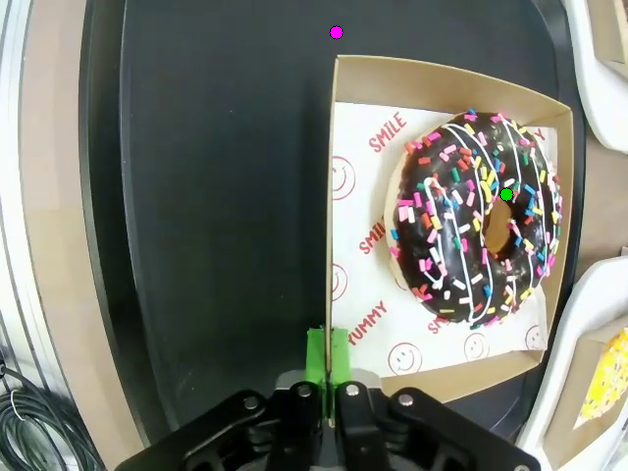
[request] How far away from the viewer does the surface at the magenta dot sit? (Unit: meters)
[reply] 0.137m
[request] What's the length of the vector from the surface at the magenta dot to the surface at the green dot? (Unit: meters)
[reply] 0.101m
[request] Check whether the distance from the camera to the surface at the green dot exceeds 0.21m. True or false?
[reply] false
